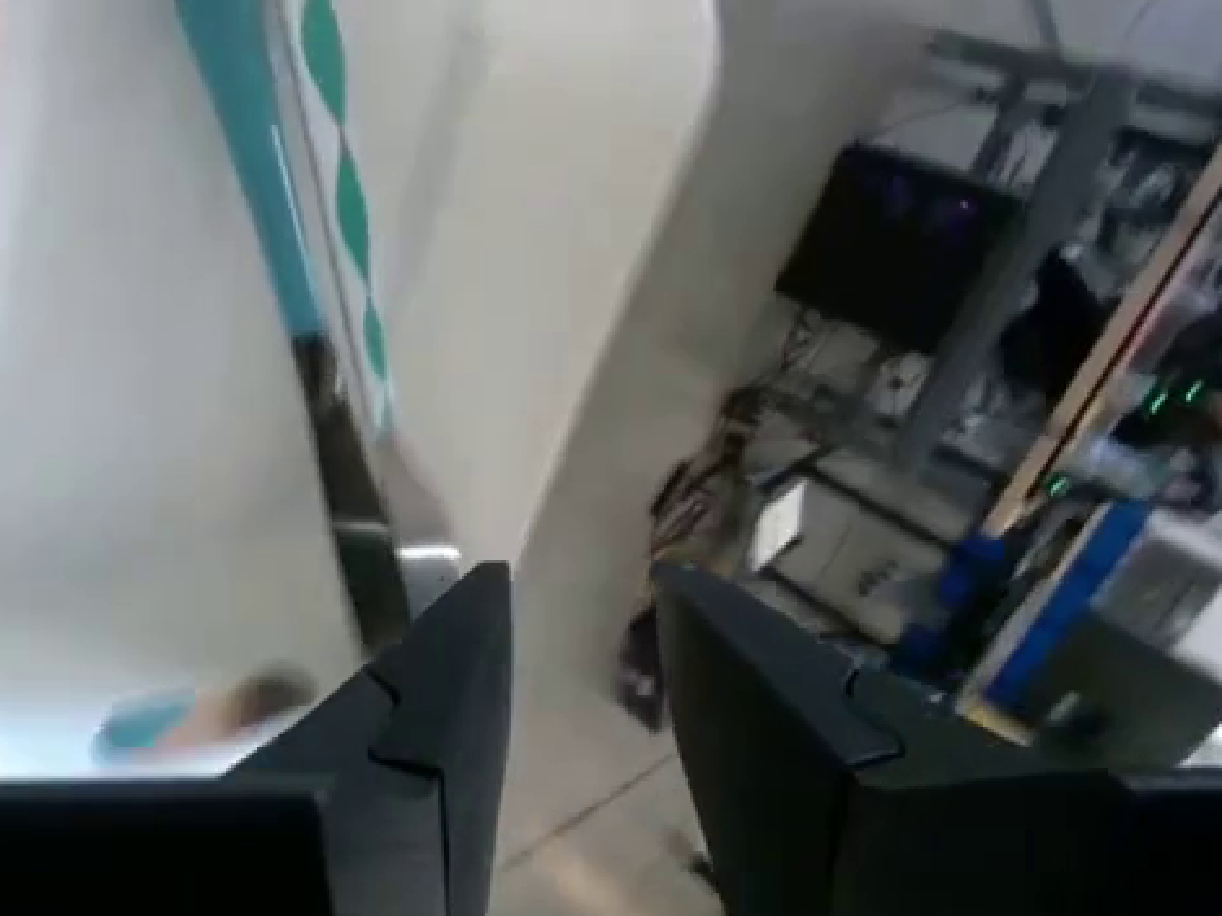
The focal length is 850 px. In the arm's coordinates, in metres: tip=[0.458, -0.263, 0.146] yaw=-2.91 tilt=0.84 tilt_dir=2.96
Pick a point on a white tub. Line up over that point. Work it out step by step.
White tub: at (89, 390)
Spot straight below the gripper: (109, 262)
Gap right in the picture ≈ -0.013 m
Gap up in the picture ≈ -0.029 m
Picture right, in the arm's axes = (cos(yaw), sin(yaw)) = (cos(-2.91), sin(-2.91)) = (-0.973, -0.230)
Picture up, in the arm's axes = (-sin(yaw), cos(yaw)) = (0.230, -0.973)
Move = gap right × picture right + gap up × picture up = -0.013 × (-0.973, -0.230) + (-0.029) × (0.230, -0.973) = (0.006, 0.031) m
Target = tip + move = (0.458, -0.263) + (0.006, 0.031) = (0.464, -0.232) m
Length of the move = √(0.006² + 0.031²) = 0.032 m
Lined up already (within 0.02 m)? 0.032 ≥ 0.02, so no
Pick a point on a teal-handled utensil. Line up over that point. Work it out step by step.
Teal-handled utensil: at (307, 237)
Spot straight below the gripper: (109, 262)
Gap right in the picture ≈ 0.029 m
Gap up in the picture ≈ 0.007 m
Picture right, in the arm's axes = (cos(yaw), sin(yaw)) = (cos(-2.91), sin(-2.91)) = (-0.973, -0.230)
Picture up, in the arm's axes = (-sin(yaw), cos(yaw)) = (0.230, -0.973)
Move = gap right × picture right + gap up × picture up = 0.029 × (-0.973, -0.230) + 0.007 × (0.230, -0.973) = (-0.027, -0.013) m
Target = tip + move = (0.458, -0.263) + (-0.027, -0.013) = (0.431, -0.276) m
Length of the move = √((-0.027)² + (-0.013)²) = 0.030 m
Lined up already (within 0.02 m)? 0.030 ≥ 0.02, so no
